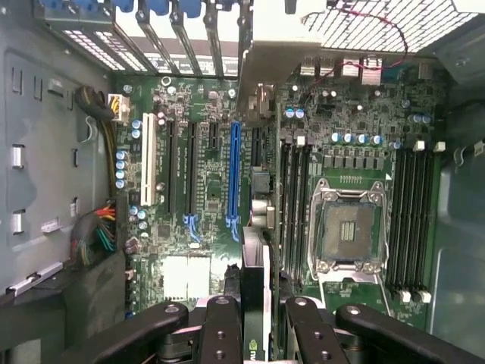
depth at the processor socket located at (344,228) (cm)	29.9
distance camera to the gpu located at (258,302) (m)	0.119
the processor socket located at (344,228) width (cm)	7.8
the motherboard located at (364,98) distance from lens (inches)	11.4
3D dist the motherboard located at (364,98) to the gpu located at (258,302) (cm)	24.4
